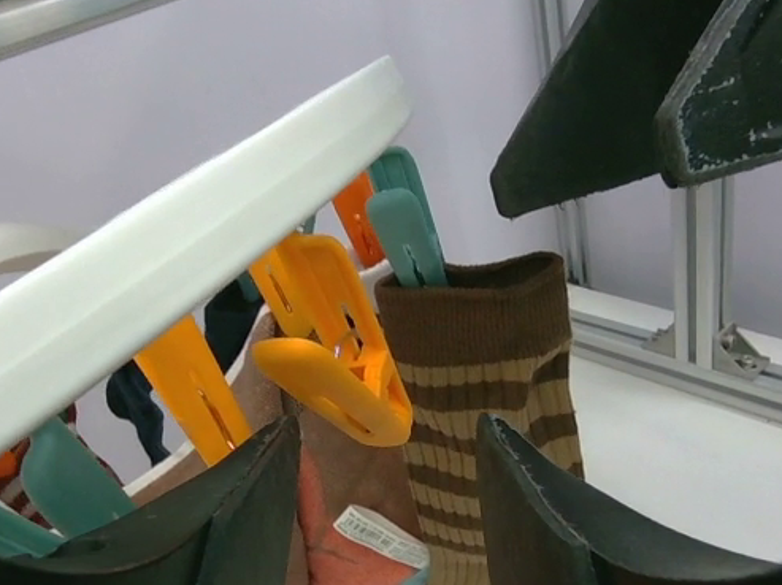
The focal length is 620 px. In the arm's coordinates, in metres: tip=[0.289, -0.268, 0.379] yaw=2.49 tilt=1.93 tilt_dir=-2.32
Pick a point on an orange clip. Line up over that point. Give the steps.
Orange clip: at (184, 393)
Spot straight below the gripper: (384, 431)
Error right in the image ~ -0.054 m
Error up in the image ~ 0.019 m
Image right, in the arm's axes = (cos(yaw), sin(yaw)) = (cos(2.49), sin(2.49)) = (-0.795, 0.606)
Image up, in the arm's axes = (-sin(yaw), cos(yaw)) = (-0.606, -0.795)
Move = error right * image right + error up * image up = -0.054 * (-0.795, 0.606) + 0.019 * (-0.606, -0.795) = (0.031, -0.048) m
New position = tip + move = (0.289, -0.268) + (0.031, -0.048) = (0.320, -0.316) m
Length of the move = sqrt(0.031**2 + (-0.048)**2) = 0.057 m
Lined up before moving (within 0.02 m)? 0.057 >= 0.02, so no
